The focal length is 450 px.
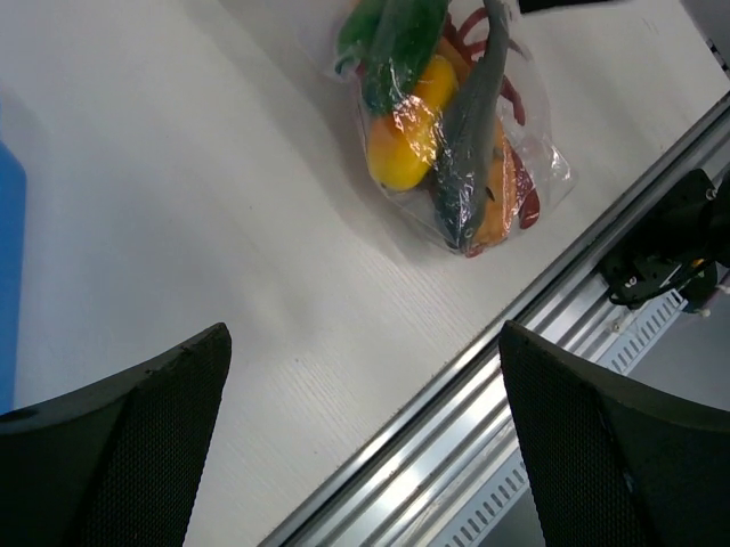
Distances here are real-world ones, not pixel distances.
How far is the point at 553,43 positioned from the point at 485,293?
30.5cm

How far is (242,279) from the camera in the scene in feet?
1.296

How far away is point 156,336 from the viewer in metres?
0.372

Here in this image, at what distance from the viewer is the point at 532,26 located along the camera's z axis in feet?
1.649

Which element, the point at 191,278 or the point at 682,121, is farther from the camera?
the point at 682,121

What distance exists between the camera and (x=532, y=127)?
0.494 meters

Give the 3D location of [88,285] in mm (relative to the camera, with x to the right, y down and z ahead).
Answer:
(-229, 7, 361)

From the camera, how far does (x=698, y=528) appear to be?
64 millimetres

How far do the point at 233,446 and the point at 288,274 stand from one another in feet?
0.515

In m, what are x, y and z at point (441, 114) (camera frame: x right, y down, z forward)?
(0.058, -0.129, 0.352)

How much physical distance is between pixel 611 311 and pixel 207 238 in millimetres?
439

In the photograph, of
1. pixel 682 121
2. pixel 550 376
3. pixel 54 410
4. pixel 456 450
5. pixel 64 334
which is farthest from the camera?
pixel 682 121

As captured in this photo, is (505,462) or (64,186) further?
(505,462)

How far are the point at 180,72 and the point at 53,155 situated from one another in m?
0.127

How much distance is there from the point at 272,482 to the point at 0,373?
22.3 cm

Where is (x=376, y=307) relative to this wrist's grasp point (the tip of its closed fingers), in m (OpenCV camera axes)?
(0.009, 0.011, 0.279)

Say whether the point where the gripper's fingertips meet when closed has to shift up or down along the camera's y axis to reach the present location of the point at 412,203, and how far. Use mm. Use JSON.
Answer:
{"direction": "up", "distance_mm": 82}

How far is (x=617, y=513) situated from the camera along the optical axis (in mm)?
80

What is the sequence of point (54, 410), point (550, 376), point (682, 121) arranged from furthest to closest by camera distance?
point (682, 121) → point (550, 376) → point (54, 410)

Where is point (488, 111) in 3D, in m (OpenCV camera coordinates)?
(0.096, -0.133, 0.356)

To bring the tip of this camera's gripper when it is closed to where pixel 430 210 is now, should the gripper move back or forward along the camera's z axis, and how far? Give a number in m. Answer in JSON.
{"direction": "forward", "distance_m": 0.231}

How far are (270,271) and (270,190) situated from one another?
0.074 metres

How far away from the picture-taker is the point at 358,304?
42.3cm

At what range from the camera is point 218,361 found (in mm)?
138

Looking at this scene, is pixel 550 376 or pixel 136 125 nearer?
pixel 550 376

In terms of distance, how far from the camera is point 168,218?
38.2 cm

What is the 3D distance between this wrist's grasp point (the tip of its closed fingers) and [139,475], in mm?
78
